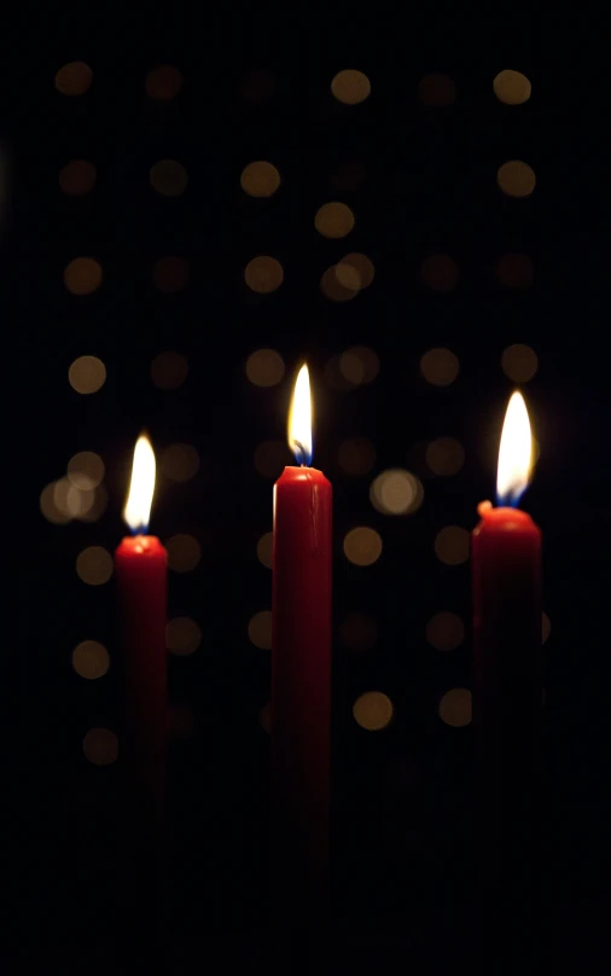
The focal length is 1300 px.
<question>how long the candle @ (301, 671) in real life
Report lengths in cm. Digits only.</question>
<answer>20.5</answer>
<question>gripper aperture needed for the candle @ (301, 671) in cm? Digits only.</question>
<answer>2.2</answer>
